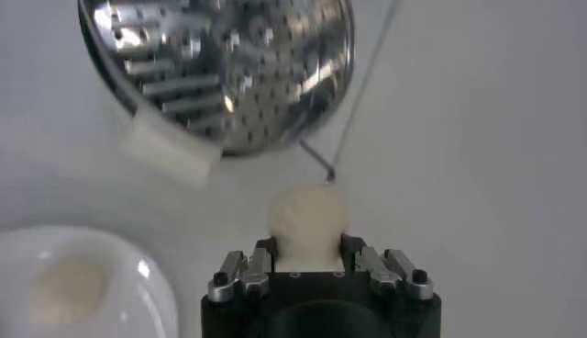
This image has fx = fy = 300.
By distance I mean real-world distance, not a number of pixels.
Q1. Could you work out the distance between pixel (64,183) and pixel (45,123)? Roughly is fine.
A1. Roughly 8 cm

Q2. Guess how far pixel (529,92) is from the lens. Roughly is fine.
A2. Roughly 104 cm

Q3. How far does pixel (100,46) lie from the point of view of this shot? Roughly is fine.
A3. Roughly 29 cm

